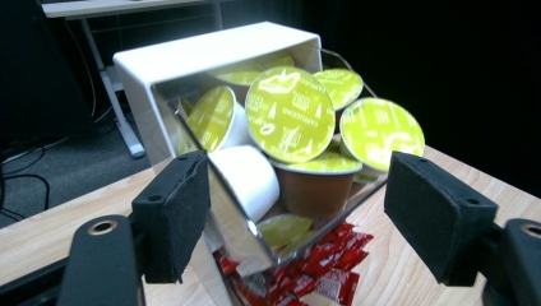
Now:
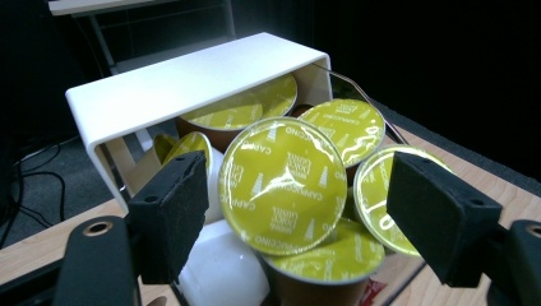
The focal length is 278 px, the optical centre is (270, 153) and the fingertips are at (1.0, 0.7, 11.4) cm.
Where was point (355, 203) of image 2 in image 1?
[342, 140]
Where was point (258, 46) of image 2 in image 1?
[261, 30]
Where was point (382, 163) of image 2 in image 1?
[360, 108]
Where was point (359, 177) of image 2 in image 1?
[343, 119]
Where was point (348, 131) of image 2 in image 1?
[336, 88]
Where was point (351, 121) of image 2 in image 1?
[337, 82]
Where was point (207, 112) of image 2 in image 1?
[228, 72]
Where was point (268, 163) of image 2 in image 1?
[279, 97]
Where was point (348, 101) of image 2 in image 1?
[335, 70]
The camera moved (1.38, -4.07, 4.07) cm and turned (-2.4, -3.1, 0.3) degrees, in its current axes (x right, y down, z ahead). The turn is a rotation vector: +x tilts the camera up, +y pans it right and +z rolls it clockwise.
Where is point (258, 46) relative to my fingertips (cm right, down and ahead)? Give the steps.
Same point in image 1: (261, 30)
Lens distortion: small
Without the rotation = (261, 30) rotated by (2.4, 3.1, -0.3) degrees = (275, 16)
Shift in y = 16 - 46 = -30 px
Pixels from centre = 16 - 153 = -137 px
Depth = (focal length * move down - pixels from centre * move ahead) / shift = (278 * (-4.07) - (-137) * 4.07) / (-30) = (-1131.46 - (-557.59)) / (-30) = -573.87 / (-30) = 19.1 cm
Right of the camera = (x - centre x) * depth / focal length = (258 - 270) * 19.1 / 278 = -0.8 cm
Down from the camera = (y - centre y) * depth / focal length = (46 - 153) * 19.1 / 278 = -7.4 cm
Offset = (right, down, depth) - fingertips = (-0.8, -7.4, 19.1) - (1.0, 0.7, 11.4) = (-1.8, -8.1, 7.7) cm
Would closing now pinch that exact spot? no
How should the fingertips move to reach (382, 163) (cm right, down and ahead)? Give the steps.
Same point in image 1: (360, 108)
Lens distortion: small
Without the rotation = (360, 108) rotated by (2.4, 3.1, -0.3) degrees = (377, 94)
Shift in y = 94 - 163 = -69 px
Pixels from centre = 94 - 153 = -59 px
Depth = (focal length * move down - pixels from centre * move ahead) / shift = (278 * (-4.07) - (-59) * 4.07) / (-69) = (-1131.46 - (-240.13)) / (-69) = -891.33 / (-69) = 12.9 cm
Right of the camera = (x - centre x) * depth / focal length = (382 - 270) * 12.9 / 278 = 5.2 cm
Down from the camera = (y - centre y) * depth / focal length = (163 - 153) * 12.9 / 278 = 0.5 cm
Offset = (right, down, depth) - fingertips = (5.2, 0.5, 12.9) - (1.0, 0.7, 11.4) = (4.2, -0.2, 1.5) cm
Would closing now pinch that exact spot? no
